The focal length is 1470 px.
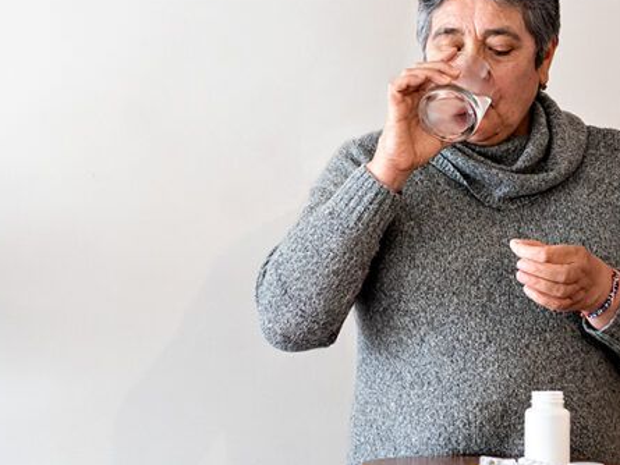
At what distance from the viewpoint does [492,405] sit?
65.1 inches

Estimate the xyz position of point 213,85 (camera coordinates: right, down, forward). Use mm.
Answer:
(-165, -252, 2526)

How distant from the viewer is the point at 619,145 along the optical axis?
184cm

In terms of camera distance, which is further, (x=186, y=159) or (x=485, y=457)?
(x=186, y=159)

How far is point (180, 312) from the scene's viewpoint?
2.49 metres

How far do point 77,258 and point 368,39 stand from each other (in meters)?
0.64

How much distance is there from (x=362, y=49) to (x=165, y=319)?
587 millimetres

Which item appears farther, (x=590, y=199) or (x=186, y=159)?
(x=186, y=159)

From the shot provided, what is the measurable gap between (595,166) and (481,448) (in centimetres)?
39

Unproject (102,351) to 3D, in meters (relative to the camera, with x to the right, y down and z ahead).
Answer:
(-0.35, 0.20, 2.45)

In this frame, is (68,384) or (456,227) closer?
(456,227)

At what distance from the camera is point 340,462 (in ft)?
8.32

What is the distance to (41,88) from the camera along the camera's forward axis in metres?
2.46

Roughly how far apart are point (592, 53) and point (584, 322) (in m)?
1.10

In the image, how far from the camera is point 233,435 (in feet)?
8.19

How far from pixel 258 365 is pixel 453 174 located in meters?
0.86

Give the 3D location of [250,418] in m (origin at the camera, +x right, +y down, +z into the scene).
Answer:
(-0.10, 0.32, 2.50)

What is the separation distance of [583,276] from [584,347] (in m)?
0.18

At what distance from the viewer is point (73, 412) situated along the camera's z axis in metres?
2.43

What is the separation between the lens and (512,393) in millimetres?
1662

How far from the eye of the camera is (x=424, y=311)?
169 centimetres
